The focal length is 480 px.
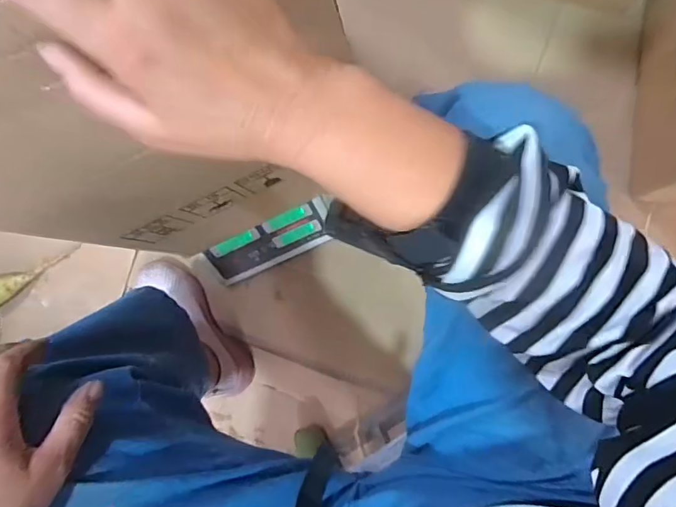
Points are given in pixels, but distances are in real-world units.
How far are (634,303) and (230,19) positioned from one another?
0.21m

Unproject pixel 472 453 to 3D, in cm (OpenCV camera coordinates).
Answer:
(11.3, 16.7, 39.2)

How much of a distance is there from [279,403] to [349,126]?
66.2 cm

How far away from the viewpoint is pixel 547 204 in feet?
0.70

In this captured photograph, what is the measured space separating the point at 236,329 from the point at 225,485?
1.363ft

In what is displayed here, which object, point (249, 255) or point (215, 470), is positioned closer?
point (215, 470)

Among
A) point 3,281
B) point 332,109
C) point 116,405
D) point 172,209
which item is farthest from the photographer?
point 3,281

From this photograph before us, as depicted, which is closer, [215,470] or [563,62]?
[215,470]

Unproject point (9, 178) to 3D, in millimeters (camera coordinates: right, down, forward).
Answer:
(-206, -47, 317)

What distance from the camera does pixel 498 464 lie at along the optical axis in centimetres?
37.5

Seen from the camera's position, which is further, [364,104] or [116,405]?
[116,405]

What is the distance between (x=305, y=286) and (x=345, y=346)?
0.12 metres

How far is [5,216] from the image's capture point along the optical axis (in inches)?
14.54

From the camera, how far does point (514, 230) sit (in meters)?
0.21

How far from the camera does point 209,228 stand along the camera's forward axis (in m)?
0.59

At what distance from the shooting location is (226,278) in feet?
2.51

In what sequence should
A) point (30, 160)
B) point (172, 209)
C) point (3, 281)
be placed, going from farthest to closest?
point (3, 281), point (172, 209), point (30, 160)

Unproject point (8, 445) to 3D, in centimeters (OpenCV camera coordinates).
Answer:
(-18.9, 11.1, 29.2)

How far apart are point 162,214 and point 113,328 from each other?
0.13 meters

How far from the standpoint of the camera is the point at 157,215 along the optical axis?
48.6 centimetres

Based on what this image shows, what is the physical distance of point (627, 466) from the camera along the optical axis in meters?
0.19

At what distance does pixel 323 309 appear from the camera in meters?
0.77

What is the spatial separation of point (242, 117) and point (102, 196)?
229 millimetres
